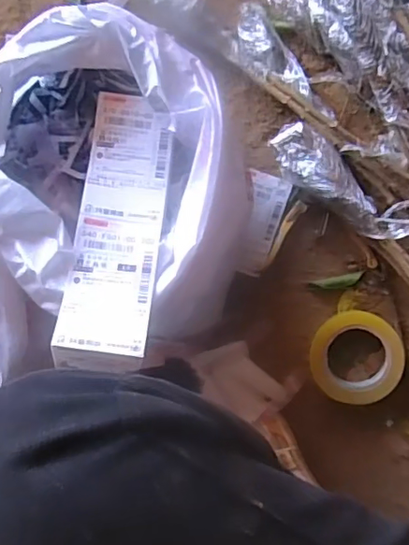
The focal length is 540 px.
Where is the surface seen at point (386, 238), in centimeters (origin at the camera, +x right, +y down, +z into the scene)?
(21.6, -3.9, 62.5)

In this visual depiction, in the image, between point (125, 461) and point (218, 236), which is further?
point (218, 236)

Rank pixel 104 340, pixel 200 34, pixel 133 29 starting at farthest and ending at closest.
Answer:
pixel 200 34 > pixel 133 29 > pixel 104 340

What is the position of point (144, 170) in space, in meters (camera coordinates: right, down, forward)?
(-0.056, -0.098, 0.541)

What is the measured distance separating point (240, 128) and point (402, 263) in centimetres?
26.3

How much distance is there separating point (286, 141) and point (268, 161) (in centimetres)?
4.3

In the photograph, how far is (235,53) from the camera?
2.200 feet

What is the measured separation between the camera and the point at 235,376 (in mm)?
674

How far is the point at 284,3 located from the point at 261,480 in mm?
584

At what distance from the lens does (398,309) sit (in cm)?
67.2

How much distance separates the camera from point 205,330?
64.5 cm

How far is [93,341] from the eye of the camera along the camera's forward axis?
47.4cm

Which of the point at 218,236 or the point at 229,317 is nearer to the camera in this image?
the point at 218,236

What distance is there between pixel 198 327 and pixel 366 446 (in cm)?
28.1

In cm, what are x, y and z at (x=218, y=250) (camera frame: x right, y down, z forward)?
(1.7, -2.2, 56.7)

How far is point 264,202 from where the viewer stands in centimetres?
69.2

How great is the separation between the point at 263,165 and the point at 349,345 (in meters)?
0.26

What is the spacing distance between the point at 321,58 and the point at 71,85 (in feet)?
1.01

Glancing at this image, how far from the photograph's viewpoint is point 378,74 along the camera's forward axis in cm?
61.0

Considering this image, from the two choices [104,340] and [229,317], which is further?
[229,317]

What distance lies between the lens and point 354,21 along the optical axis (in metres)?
0.60

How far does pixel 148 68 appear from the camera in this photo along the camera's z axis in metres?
0.53

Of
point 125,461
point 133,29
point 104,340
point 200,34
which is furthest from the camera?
point 200,34
